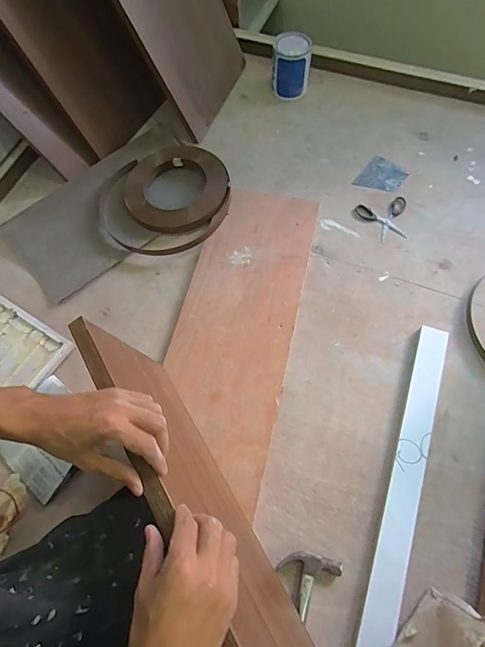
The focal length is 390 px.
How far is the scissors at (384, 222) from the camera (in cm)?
90.2
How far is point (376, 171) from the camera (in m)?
0.958
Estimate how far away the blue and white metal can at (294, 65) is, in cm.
104.7
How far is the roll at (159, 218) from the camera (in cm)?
92.2
